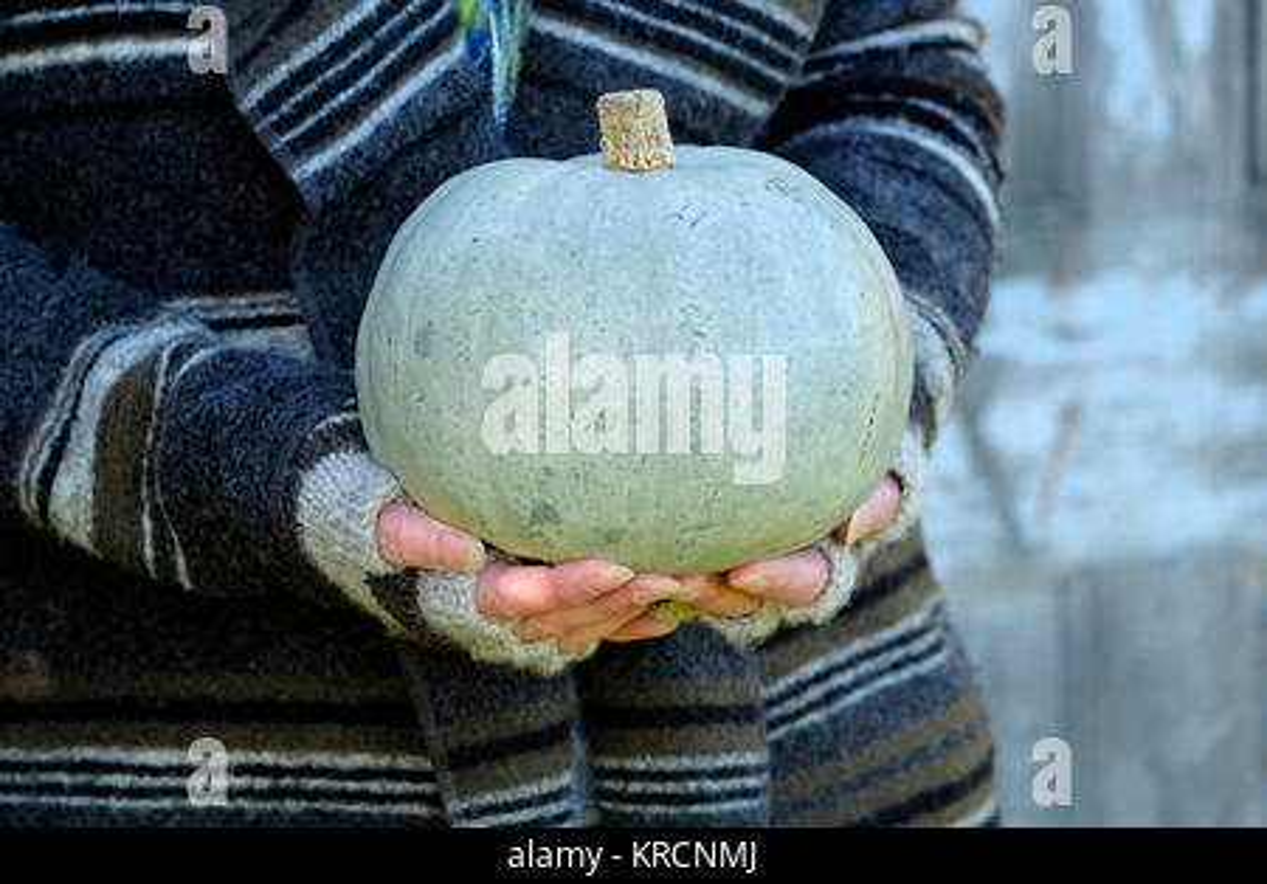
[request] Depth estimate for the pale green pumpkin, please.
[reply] The camera is 1.18m from the pale green pumpkin.
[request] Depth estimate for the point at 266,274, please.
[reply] The camera is 1.31m from the point at 266,274.
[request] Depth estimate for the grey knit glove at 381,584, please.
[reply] The camera is 1.20m from the grey knit glove at 381,584.
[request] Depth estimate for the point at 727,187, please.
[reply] The camera is 1.23m from the point at 727,187.
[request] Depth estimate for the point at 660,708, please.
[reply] The camera is 1.34m from the point at 660,708.
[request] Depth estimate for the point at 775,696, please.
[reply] The camera is 1.43m from the point at 775,696.
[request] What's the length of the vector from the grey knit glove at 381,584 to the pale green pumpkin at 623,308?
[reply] My estimate is 0.16m.
